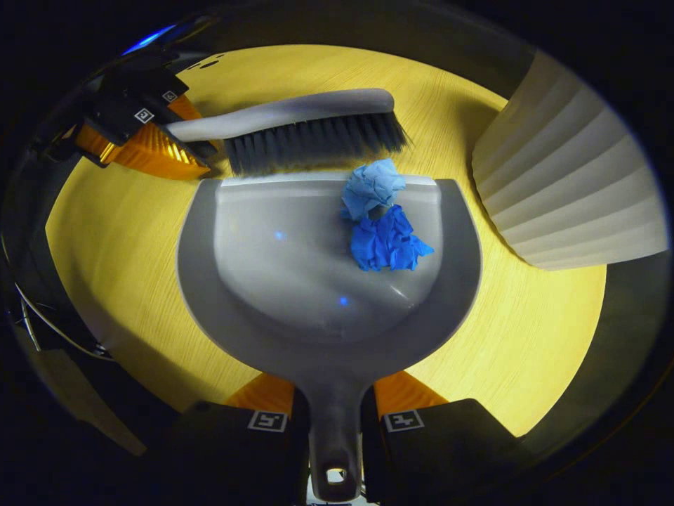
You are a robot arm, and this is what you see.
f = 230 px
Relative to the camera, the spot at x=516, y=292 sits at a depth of 18 cm.
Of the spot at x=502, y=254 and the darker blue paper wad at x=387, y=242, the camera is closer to the darker blue paper wad at x=387, y=242.
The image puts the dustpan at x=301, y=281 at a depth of 15 cm.
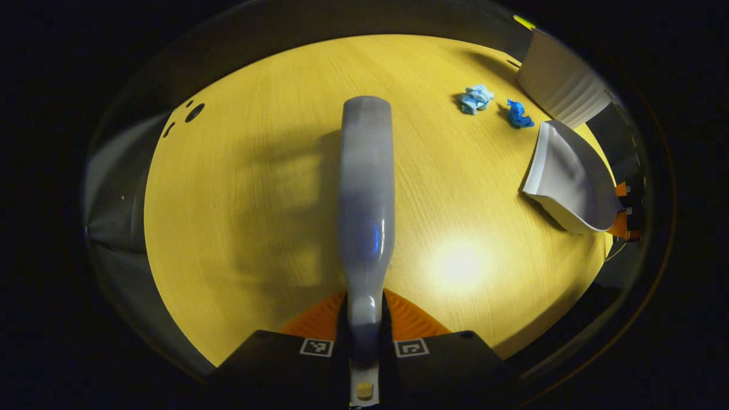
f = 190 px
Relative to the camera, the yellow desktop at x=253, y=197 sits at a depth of 16 cm.
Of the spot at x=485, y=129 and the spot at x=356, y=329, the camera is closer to the spot at x=356, y=329.
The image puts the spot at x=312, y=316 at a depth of 9 cm.
